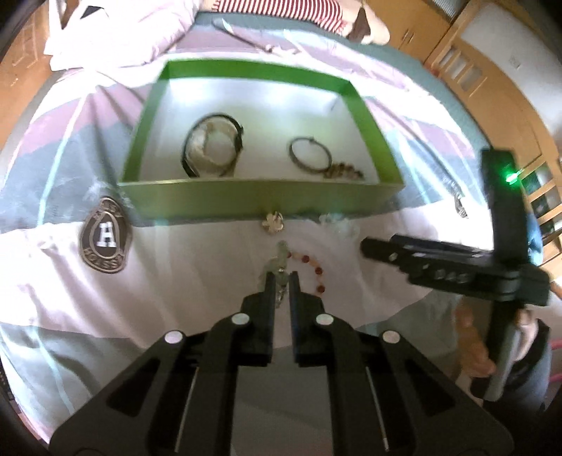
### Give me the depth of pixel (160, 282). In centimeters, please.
Its depth is about 17.5 cm.

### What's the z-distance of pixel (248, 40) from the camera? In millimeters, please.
Roughly 380 mm from the viewpoint.

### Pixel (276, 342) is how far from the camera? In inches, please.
The camera is 7.2 in from pixel (276, 342).

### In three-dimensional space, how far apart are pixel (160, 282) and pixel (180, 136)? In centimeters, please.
roughly 17.9 cm

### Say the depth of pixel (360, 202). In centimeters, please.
Looks like 23.1 cm.

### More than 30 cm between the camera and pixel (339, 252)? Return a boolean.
false

